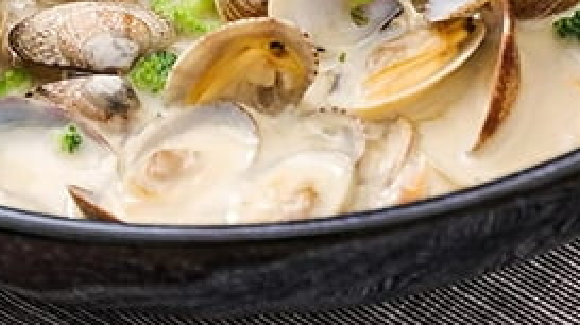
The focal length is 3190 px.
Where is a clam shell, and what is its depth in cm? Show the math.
Location: (90, 35)
Endpoints: (9, 41), (175, 32)
Size in the image = sqrt((175 - 9)^2 + (41 - 32)^2) = 166 px
Physical size: about 3.2 cm
Depth = focal length * physical size / size in the image = 3190 * 3.2 / 166 = 61.5 cm
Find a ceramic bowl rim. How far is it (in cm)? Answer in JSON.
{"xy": [256, 232], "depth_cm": 55.9}
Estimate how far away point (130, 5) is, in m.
0.637
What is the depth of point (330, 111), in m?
0.613
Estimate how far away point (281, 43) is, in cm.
60.9
